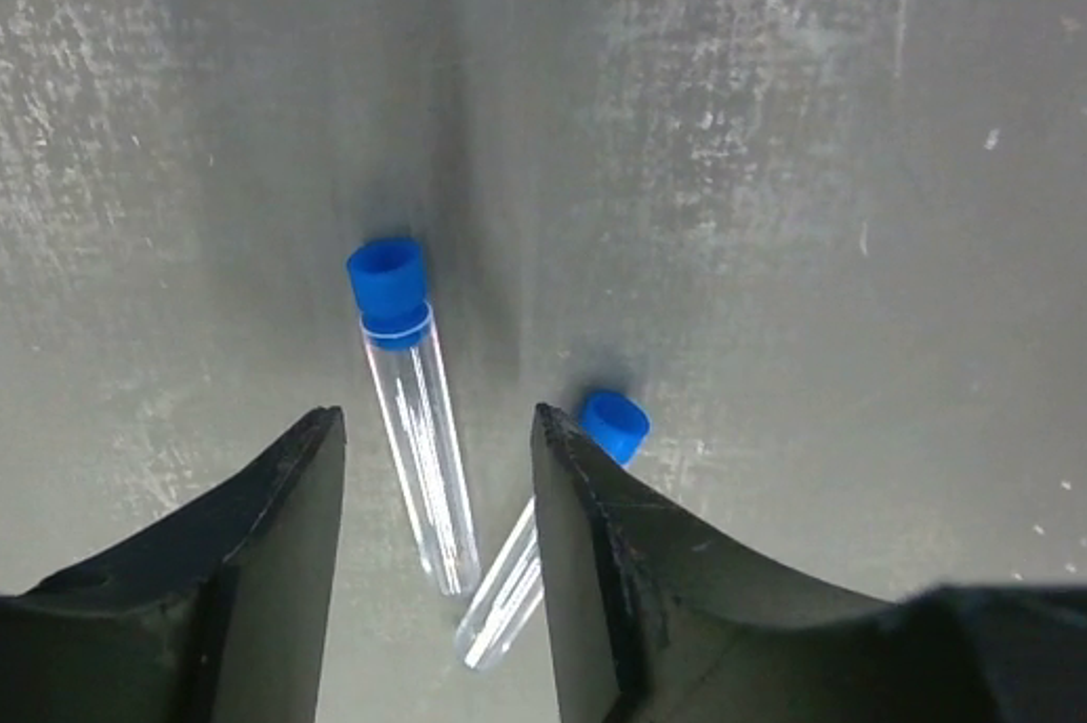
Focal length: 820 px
[request] To carry the blue cap near (612,417) over to the blue-capped tube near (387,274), should the arm head toward the left side of the frame?
[reply] yes
[request] In a left-right flipped copy of this picture, which side would the blue-capped tube be on relative to the blue cap near (612,417), left or right?
[reply] right
[request] A horizontal line sweeps down the photo from the top edge. Which of the blue-capped tube or the blue cap near (612,417) does it touch first?
[reply] the blue-capped tube
[request] Scrolling through this picture from its upper end, which of the blue cap near (612,417) or the blue-capped tube do you come across first?
[reply] the blue-capped tube
